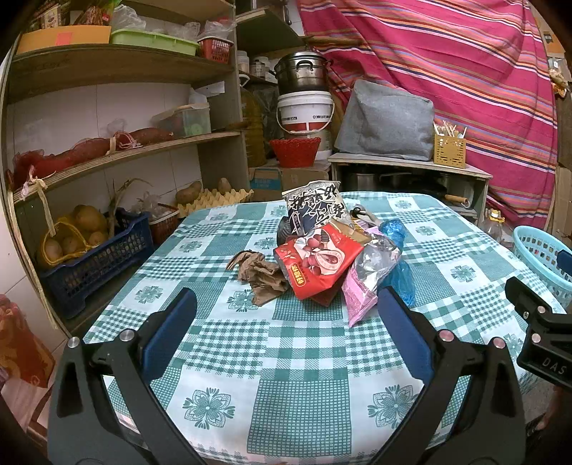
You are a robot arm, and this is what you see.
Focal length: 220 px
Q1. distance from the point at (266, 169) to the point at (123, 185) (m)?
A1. 0.591m

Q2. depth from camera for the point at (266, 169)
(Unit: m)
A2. 0.925m

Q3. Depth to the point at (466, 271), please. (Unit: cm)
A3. 25.3cm

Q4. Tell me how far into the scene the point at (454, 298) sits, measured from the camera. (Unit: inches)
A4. 8.4in

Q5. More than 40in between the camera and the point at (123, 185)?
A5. No

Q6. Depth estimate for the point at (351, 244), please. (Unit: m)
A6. 0.242m

